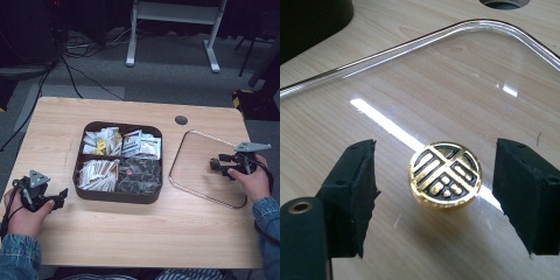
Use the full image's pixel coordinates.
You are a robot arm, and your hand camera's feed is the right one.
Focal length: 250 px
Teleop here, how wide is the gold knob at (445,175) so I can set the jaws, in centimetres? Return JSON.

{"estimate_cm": 3.1}

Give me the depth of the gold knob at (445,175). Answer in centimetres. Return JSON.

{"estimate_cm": 11.2}

